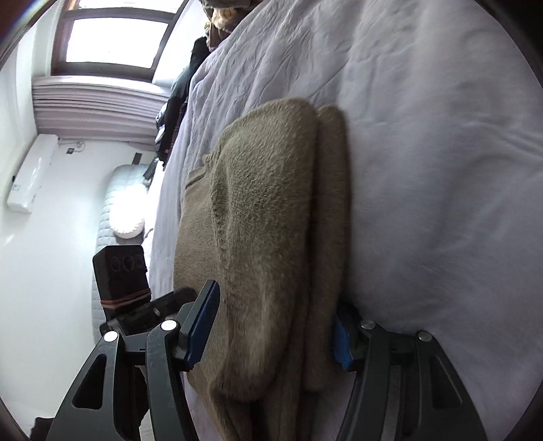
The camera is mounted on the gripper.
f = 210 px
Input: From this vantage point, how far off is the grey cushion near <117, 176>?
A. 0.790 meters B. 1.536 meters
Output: B
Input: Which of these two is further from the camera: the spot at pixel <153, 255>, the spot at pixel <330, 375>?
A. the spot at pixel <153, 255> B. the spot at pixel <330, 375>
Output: A
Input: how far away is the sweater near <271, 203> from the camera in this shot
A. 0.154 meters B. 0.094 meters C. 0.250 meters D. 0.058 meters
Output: B
